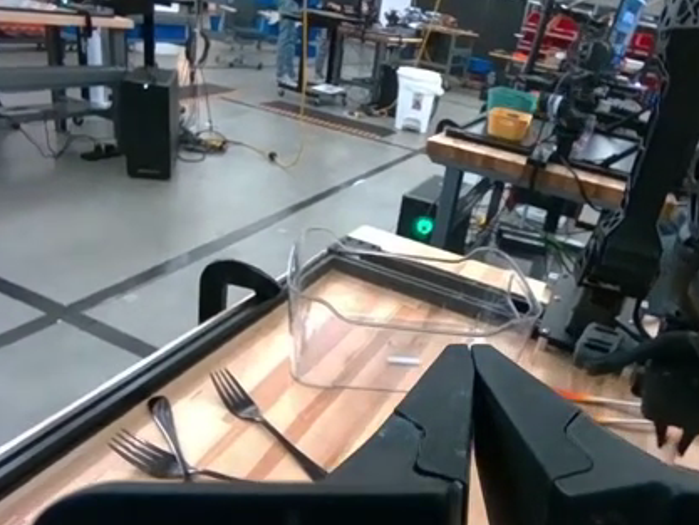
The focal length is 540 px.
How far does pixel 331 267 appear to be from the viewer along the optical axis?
0.795 metres

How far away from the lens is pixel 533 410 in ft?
0.237

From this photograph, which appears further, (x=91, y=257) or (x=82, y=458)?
(x=91, y=257)

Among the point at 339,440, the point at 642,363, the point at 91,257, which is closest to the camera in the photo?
the point at 642,363

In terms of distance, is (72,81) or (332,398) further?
(72,81)

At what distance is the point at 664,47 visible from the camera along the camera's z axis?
508 millimetres

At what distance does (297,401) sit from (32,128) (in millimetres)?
4377

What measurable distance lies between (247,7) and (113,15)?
8.918 ft

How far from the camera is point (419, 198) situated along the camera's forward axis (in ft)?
7.689

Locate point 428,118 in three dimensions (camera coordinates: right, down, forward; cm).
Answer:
(79.7, -143.6, 539.2)

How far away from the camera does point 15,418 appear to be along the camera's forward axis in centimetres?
169.4

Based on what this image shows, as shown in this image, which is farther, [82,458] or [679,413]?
[82,458]

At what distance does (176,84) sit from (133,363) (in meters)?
2.230

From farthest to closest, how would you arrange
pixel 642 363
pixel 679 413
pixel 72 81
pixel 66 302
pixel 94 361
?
pixel 72 81 > pixel 66 302 > pixel 94 361 > pixel 642 363 > pixel 679 413

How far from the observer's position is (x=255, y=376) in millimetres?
559

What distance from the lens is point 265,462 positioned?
0.461 m

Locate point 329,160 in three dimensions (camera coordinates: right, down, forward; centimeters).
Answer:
(-14.9, -83.9, 455.3)

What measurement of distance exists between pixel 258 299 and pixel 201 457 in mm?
238

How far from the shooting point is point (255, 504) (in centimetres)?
3.5

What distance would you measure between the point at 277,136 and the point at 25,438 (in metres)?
4.740

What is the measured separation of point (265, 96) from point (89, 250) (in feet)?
12.411

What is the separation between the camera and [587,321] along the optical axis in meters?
0.647

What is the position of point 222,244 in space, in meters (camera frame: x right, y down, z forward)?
(-0.649, -0.094, 2.943)
